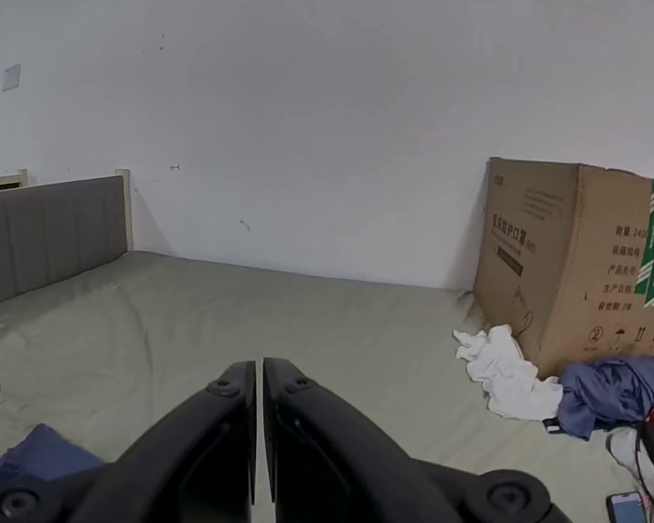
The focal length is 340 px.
How far away from the viewer does the spot at (x=196, y=388) sit, in cm?
Answer:
It's about 62.5 cm away.
is the spot at (x=338, y=71) closer than 200 cm to the camera
Answer:
yes
What depth does the camera see the spot at (x=67, y=310) at, in cm?
Answer:
79.9 cm or so.
For the spot at (x=150, y=301) and the spot at (x=100, y=258), whose distance to the camera is larger?
Answer:
The spot at (x=100, y=258).
